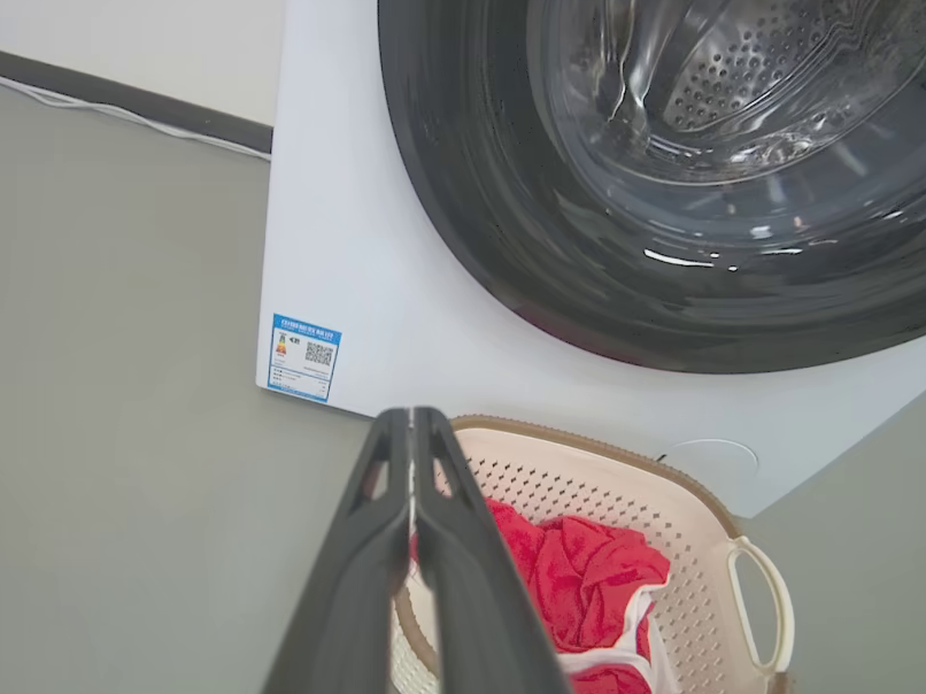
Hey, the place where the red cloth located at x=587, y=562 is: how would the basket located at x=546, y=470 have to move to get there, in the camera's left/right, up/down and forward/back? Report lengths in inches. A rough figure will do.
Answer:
Right by 1 inch, down by 3 inches and back by 1 inch
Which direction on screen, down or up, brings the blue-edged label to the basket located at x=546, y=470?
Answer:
Down
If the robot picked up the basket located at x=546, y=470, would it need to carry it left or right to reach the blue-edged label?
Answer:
Left
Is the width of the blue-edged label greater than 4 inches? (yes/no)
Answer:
No
